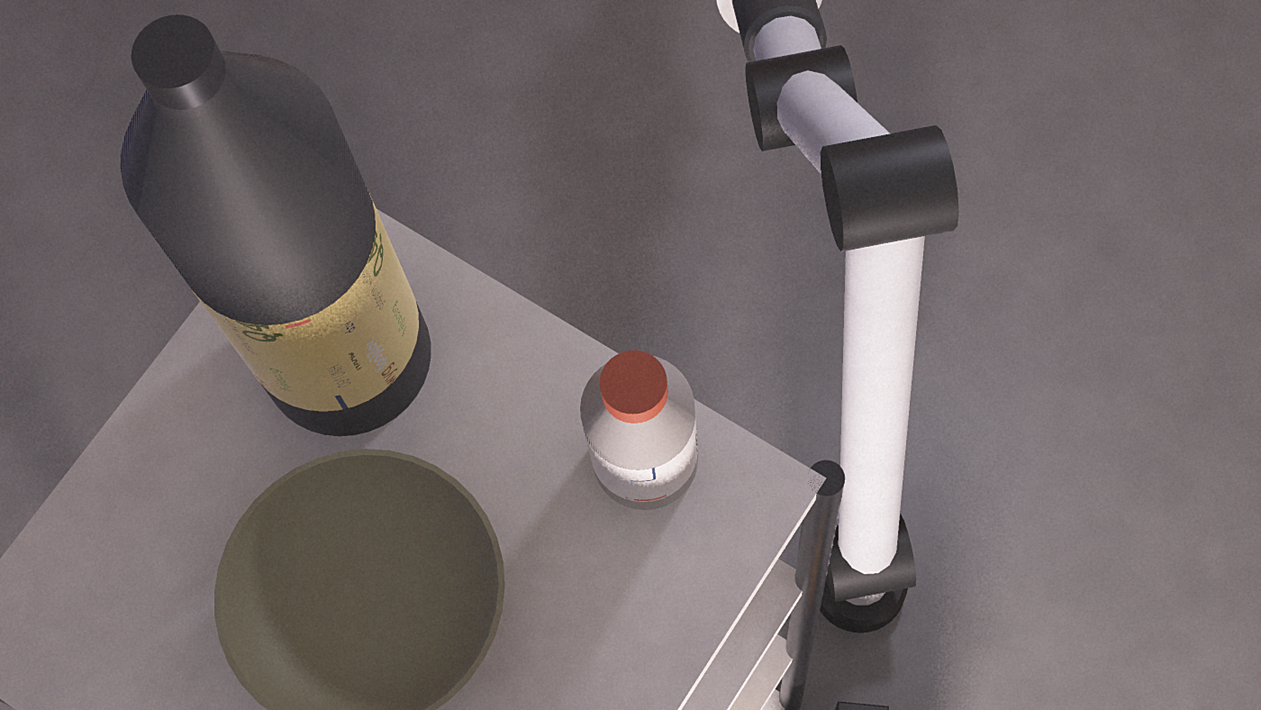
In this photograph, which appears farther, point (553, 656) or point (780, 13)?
point (780, 13)

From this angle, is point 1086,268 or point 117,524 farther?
point 1086,268

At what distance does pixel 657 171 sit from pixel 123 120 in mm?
512

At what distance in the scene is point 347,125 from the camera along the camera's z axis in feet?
5.651

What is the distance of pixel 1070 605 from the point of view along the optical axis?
152.7 centimetres

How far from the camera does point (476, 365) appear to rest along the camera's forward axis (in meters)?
0.937

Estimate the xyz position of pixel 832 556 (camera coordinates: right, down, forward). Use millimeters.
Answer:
(157, 156, 1416)

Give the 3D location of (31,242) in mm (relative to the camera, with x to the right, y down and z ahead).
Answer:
(-557, -104, 1697)

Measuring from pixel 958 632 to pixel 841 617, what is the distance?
0.343 ft

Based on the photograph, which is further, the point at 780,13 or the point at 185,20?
the point at 780,13

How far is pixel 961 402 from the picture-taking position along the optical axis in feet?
5.230

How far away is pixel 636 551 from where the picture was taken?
89.8 centimetres

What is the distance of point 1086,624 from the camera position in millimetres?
1520

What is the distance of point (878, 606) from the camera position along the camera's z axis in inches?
59.05

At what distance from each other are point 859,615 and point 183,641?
731mm

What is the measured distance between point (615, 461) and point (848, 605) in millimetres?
708

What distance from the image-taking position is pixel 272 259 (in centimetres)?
72.5
